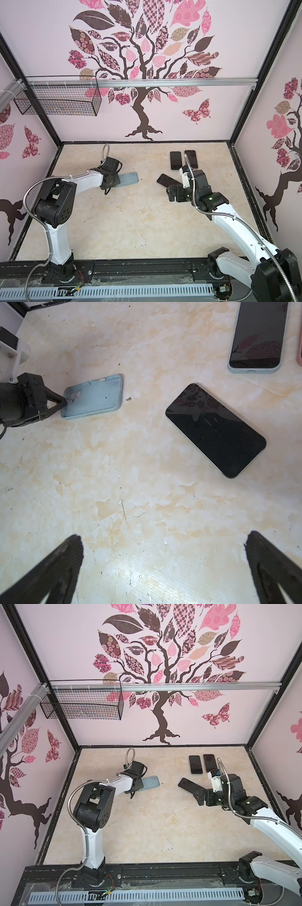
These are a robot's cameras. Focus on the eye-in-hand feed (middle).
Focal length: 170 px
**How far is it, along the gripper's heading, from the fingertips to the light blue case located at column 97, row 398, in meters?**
Approximately 0.299 meters.

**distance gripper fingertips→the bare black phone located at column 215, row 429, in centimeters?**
Approximately 18.7 centimeters.

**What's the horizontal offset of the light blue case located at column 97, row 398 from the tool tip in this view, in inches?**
5.2 inches left.

